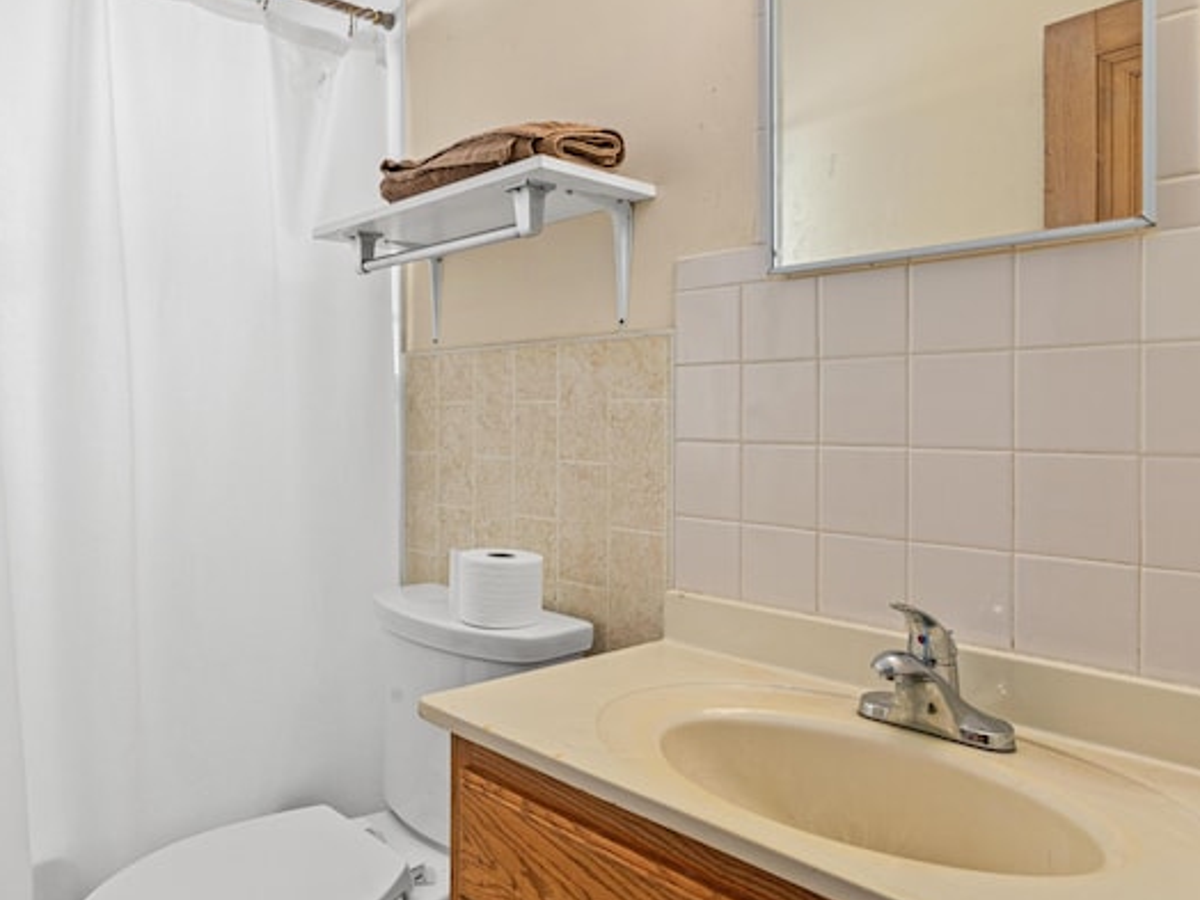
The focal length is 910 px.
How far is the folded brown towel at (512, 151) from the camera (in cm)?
131.8
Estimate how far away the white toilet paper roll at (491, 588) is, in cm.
137.5
